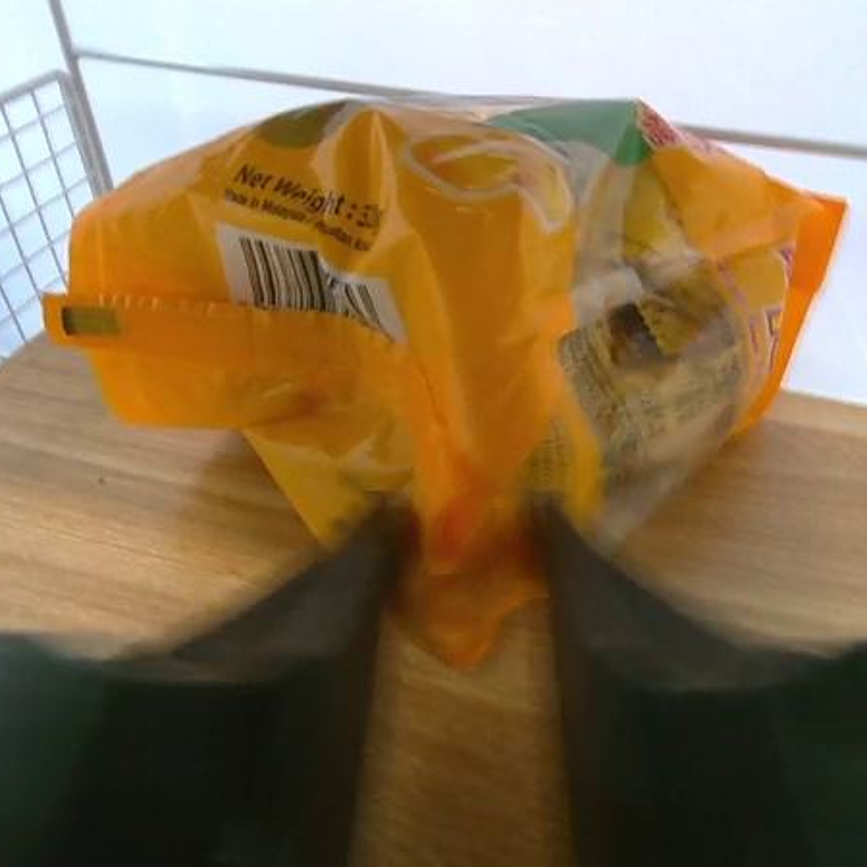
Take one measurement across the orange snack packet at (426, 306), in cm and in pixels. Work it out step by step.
Physical size ~ 10.2 cm
Edge pixels: (285, 495), (581, 100)
Size in the image = sqrt((581 - 285)**2 + (495 - 100)**2) = 494 px
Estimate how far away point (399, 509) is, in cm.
13.2
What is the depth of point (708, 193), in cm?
16.5
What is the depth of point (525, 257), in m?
0.122
